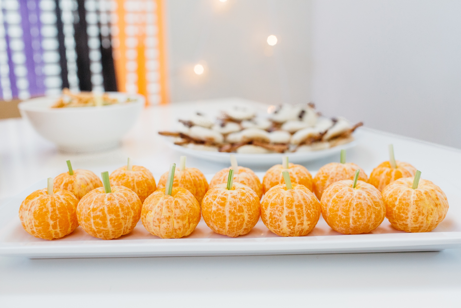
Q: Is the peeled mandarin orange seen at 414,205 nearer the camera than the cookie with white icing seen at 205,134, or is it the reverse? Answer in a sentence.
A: The peeled mandarin orange is nearer the lens.
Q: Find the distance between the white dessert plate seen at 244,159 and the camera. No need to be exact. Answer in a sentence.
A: The depth is 0.69 m.
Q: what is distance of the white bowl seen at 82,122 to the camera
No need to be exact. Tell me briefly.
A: About 0.75 m.
